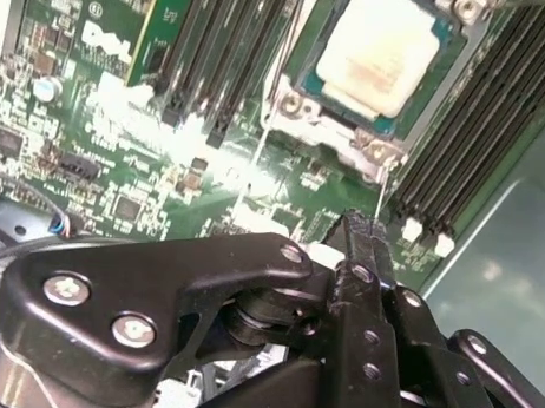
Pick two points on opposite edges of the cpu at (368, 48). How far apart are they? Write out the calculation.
Physical span ≈ 4.3 cm
Edges: (334, 30), (422, 78)
Apparent span = sqrt((422 - 334)^2 + (78 - 30)^2) = 100 px
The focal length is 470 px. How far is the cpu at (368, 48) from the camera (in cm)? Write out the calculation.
Distance from the camera = focal length * physical span / apparent span = 470 * 4.3 / 100 = 20.2 cm
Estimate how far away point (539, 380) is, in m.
0.175
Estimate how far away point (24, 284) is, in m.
0.065
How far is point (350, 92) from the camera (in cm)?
20.5
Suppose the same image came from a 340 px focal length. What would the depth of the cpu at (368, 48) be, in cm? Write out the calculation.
Distance from the camera = focal length * physical span / apparent span = 340 * 4.3 / 100 = 14.6 cm
